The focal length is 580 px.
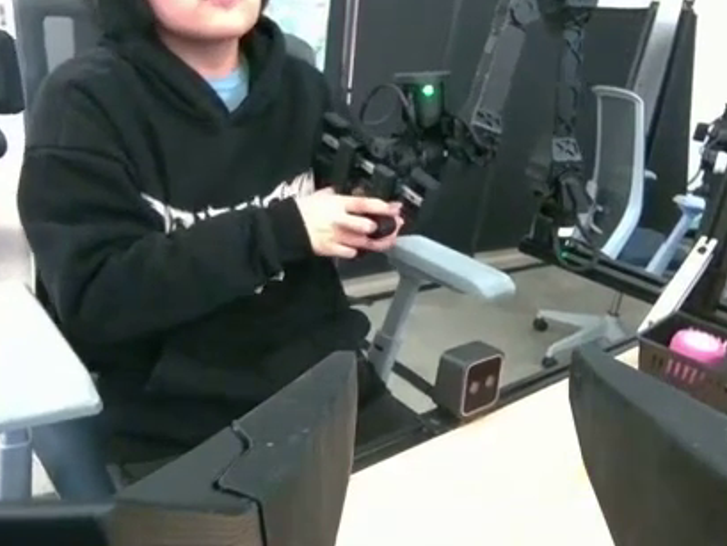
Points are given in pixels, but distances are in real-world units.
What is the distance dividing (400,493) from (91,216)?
398 mm

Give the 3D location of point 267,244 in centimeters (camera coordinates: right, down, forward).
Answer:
(-9.3, -2.8, 59.2)

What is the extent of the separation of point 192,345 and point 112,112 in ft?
0.792

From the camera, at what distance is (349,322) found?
0.728 metres

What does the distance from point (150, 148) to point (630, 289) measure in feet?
2.064

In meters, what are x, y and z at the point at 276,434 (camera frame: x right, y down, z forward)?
(-0.011, 0.020, 0.073)

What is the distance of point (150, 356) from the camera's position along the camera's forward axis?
24.19 inches

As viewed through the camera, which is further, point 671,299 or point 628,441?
point 671,299

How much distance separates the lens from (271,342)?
662 mm

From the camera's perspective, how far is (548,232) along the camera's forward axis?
2.897 ft

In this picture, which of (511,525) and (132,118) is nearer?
(511,525)

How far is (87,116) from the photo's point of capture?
0.583m

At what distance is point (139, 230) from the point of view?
0.594m

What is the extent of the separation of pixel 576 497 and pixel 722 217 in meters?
0.464

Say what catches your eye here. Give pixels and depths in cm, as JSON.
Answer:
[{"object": "seated person", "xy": [203, 235], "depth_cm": 58.3}]

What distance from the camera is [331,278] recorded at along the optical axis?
0.715 meters

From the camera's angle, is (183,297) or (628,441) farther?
(183,297)

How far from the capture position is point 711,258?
2.225ft
